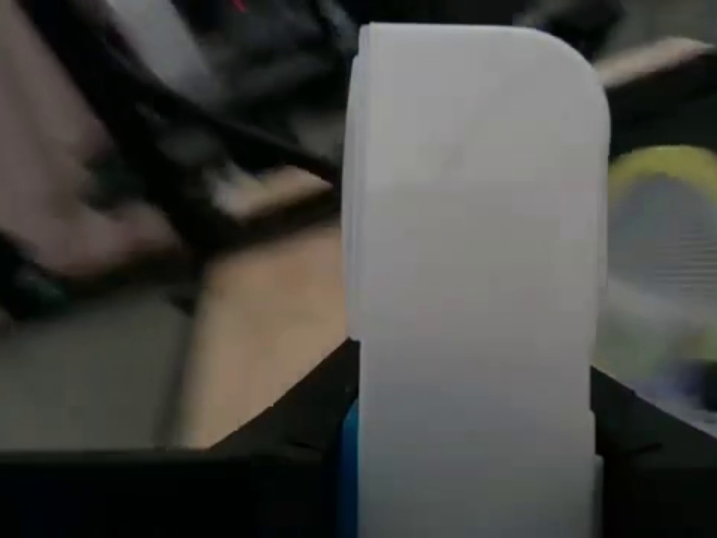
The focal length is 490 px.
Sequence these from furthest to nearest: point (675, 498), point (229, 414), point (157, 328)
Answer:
point (157, 328) → point (229, 414) → point (675, 498)

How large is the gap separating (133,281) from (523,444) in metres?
0.654

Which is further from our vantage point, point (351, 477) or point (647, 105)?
point (647, 105)

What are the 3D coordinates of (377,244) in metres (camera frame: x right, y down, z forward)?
(0.003, -0.003, 0.063)

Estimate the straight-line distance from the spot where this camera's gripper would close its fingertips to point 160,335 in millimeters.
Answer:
501

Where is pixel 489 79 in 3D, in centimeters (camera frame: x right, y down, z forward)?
(1.7, -2.5, 6.3)

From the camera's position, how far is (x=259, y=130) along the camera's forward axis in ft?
1.790

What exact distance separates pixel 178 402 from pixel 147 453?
18.01 inches

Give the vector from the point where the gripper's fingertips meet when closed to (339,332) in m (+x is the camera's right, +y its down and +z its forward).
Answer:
(-0.036, 0.040, 0.349)

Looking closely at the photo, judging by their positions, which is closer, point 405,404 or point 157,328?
point 405,404

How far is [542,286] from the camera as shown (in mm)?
62

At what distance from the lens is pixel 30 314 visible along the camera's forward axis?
2.120 ft

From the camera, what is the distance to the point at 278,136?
56.4cm

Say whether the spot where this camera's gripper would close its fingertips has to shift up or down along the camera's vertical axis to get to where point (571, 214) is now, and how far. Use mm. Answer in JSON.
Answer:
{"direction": "up", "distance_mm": 26}

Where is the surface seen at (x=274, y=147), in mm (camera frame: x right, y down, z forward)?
(-93, -136, 552)

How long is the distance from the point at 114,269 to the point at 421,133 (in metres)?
0.669

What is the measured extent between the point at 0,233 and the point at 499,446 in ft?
2.332

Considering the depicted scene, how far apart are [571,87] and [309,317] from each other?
0.439 m

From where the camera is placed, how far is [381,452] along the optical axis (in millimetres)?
63

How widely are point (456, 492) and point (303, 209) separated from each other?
0.583 meters

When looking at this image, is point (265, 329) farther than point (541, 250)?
Yes

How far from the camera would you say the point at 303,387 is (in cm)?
7.8

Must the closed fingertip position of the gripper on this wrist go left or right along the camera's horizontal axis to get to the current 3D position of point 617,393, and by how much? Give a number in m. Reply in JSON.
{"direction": "right", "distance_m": 0.021}

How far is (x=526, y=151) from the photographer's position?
62 millimetres

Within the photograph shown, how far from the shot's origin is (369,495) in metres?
0.063

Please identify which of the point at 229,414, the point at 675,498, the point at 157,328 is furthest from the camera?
the point at 157,328

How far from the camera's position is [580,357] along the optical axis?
6.1 cm
